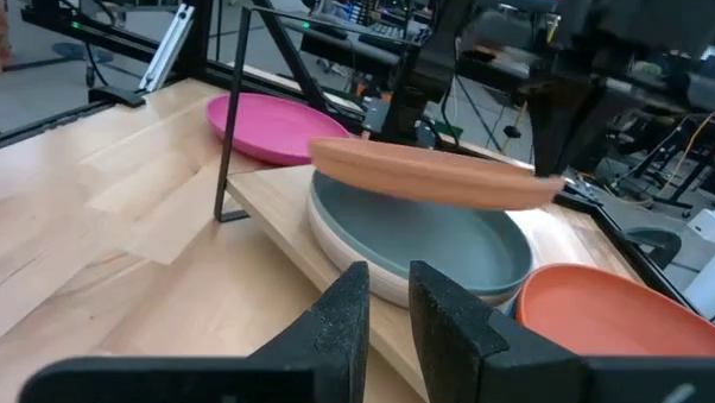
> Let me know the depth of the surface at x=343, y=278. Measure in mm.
91 mm
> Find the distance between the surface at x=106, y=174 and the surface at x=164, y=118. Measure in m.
0.156 m
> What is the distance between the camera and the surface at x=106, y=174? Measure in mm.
357 mm
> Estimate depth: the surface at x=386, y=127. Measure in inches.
24.8 in
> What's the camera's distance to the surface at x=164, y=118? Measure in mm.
490 mm
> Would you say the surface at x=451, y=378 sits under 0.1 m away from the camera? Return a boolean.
true
